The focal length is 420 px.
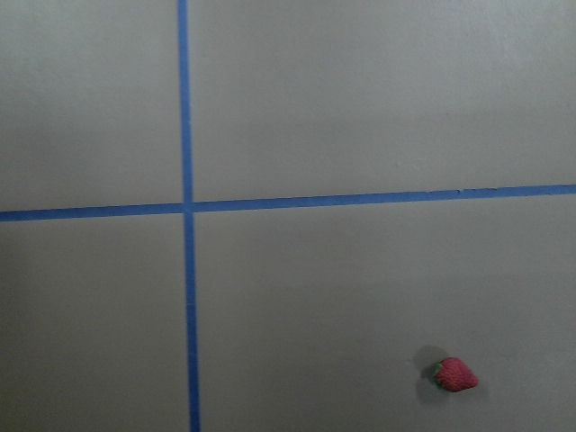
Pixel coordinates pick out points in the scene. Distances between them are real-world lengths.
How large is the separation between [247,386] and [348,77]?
31.7 centimetres

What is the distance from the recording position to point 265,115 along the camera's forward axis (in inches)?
16.26

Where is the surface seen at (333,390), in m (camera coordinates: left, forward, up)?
(-0.043, 0.401, -0.164)

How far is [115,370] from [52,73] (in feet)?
0.97

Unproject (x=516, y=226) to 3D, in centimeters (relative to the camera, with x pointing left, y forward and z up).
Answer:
(-22.4, 41.2, -0.8)

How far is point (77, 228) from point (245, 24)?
0.26 meters

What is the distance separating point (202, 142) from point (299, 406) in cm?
27.1

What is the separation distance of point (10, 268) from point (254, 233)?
0.777ft

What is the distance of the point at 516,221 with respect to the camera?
0.41 meters

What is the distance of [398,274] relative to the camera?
40.8cm

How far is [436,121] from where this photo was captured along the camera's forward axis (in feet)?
1.36

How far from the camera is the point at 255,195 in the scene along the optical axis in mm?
409

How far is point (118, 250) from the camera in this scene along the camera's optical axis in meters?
0.40

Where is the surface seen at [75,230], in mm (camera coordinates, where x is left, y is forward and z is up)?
(206, 404, -12)

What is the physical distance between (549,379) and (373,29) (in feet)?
1.26

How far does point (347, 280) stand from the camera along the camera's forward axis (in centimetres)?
40.7

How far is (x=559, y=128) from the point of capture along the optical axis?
417 millimetres

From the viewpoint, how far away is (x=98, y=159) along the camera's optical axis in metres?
0.41
